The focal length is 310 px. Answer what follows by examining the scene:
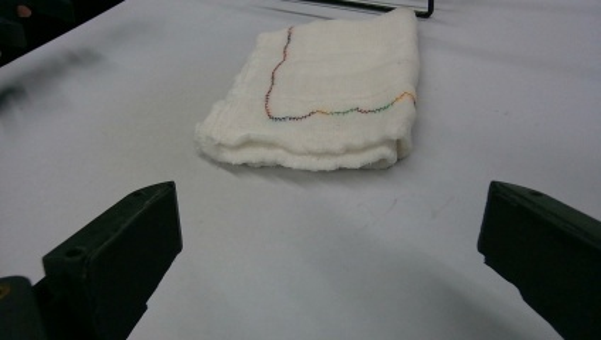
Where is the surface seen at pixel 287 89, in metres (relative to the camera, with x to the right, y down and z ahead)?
(-0.009, -0.053, 0.205)

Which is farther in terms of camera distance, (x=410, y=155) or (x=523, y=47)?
(x=523, y=47)

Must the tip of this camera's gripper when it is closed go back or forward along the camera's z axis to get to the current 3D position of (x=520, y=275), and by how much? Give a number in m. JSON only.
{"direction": "back", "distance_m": 0.036}

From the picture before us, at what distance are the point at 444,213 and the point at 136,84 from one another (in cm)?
31.3

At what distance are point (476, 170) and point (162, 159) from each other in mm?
201

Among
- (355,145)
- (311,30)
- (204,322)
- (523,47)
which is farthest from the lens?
(311,30)

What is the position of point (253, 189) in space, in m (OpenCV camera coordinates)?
(-0.027, 0.011, 0.181)

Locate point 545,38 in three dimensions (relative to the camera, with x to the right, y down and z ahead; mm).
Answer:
(154, -82, 193)

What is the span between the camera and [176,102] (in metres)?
0.270

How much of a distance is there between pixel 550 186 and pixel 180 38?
1.237ft

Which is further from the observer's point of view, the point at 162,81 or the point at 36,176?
the point at 162,81

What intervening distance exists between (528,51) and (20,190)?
38.6 centimetres

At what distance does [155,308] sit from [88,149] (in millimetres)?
178

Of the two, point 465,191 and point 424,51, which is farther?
point 424,51

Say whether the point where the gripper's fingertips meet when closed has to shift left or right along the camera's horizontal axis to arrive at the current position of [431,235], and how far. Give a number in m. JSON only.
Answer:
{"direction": "right", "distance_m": 0.049}

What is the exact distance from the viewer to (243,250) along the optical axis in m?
0.157

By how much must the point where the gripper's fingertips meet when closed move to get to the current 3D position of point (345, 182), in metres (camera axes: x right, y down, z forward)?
(0.016, 0.000, 0.054)

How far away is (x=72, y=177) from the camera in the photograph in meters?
0.242

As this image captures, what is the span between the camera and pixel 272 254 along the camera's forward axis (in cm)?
15.1

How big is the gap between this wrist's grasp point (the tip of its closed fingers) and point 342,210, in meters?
0.047

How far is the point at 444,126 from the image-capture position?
171 millimetres

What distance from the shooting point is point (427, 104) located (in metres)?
0.186

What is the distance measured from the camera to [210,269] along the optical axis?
15.5 centimetres

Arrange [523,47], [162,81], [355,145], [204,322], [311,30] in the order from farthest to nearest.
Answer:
[162,81], [311,30], [523,47], [355,145], [204,322]

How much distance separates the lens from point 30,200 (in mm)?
238

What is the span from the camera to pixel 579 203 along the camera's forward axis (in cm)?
12.6

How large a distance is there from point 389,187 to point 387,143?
0.89 inches
